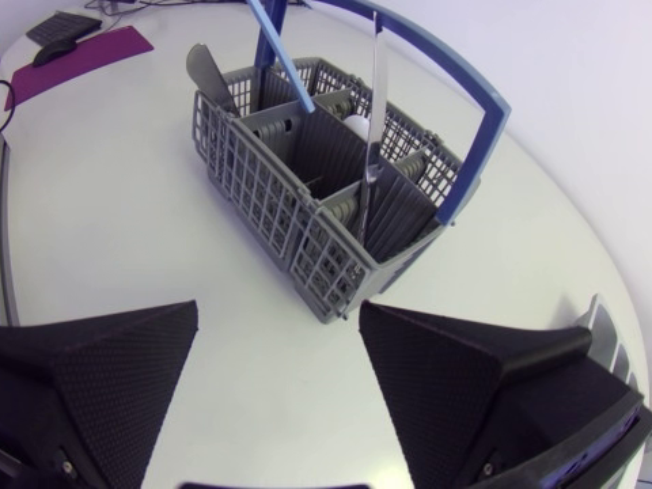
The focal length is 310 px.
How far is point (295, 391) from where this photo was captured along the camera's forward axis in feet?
0.754

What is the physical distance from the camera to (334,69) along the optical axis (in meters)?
0.295

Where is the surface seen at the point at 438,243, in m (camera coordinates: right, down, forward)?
(0.134, 0.000, 0.351)

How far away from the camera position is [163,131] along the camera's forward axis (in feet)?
1.145

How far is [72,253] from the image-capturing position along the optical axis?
23.3cm

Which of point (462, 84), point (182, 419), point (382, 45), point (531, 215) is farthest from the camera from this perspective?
point (531, 215)

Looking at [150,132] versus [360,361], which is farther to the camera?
[150,132]

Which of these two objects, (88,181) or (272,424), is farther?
(88,181)

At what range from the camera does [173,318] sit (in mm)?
81

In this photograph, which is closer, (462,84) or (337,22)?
(462,84)

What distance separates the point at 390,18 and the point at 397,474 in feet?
1.101

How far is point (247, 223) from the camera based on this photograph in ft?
0.948

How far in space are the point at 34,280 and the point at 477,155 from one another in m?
0.388

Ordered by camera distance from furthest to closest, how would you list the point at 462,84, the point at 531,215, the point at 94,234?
the point at 531,215
the point at 94,234
the point at 462,84

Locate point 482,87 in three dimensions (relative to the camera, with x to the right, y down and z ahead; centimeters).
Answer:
(8.5, -7.9, 13.1)

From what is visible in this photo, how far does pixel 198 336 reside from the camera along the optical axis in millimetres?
233

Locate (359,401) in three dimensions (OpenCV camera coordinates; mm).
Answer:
(32, 132, 237)

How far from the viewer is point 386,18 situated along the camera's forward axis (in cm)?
14.6

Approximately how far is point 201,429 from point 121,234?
0.664ft

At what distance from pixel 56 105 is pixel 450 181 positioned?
23.63 inches

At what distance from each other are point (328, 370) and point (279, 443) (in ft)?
0.245

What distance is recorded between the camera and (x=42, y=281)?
0.207 metres

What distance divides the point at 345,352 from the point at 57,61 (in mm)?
821
